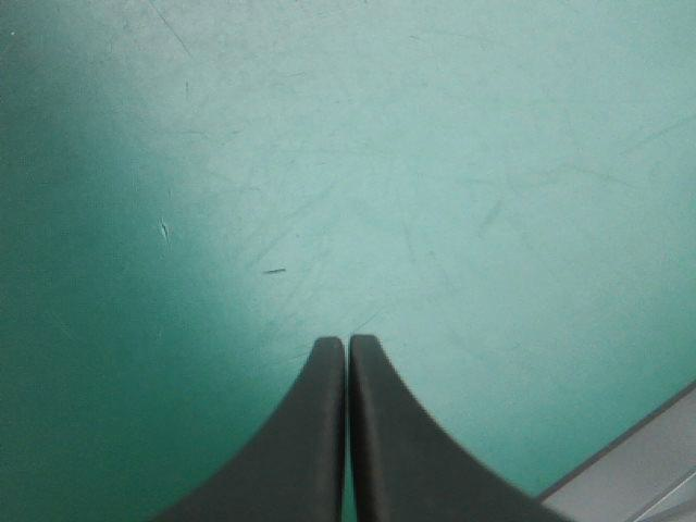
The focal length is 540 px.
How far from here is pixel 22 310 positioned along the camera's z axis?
8.61 inches

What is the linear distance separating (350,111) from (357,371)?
0.571ft

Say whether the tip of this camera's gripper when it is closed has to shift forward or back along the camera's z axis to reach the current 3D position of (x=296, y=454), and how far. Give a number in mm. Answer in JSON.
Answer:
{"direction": "back", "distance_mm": 47}

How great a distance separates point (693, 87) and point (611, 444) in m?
0.174

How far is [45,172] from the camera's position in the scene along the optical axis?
0.236 m

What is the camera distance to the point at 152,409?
0.689 ft

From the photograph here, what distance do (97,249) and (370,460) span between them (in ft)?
0.622

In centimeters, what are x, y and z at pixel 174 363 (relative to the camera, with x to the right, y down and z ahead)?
(-6.7, 5.2, 21.5)

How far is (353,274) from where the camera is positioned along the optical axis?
0.229m

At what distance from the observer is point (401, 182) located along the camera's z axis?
0.796 feet

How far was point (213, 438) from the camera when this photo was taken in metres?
0.208

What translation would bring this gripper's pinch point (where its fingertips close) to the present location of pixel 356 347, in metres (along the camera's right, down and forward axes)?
(0.001, -0.009, -0.012)

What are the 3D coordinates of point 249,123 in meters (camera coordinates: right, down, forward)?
(-0.043, -0.051, 0.247)

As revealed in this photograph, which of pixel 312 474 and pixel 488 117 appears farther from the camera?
pixel 488 117

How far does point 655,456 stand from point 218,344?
0.584ft

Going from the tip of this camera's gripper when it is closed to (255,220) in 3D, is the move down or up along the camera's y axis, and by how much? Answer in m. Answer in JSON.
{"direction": "up", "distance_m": 0.038}

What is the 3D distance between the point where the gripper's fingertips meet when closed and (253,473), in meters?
0.053

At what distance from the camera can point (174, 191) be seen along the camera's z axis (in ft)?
0.775

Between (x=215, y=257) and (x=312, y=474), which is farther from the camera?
(x=215, y=257)

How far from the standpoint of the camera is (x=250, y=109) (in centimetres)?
24.9

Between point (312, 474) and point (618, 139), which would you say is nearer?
point (312, 474)

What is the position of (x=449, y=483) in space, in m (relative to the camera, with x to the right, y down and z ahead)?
(0.013, 0.030, 0.065)

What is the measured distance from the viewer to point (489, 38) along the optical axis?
266 millimetres

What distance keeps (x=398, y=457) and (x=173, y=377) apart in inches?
6.39

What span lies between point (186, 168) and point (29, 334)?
0.300 ft
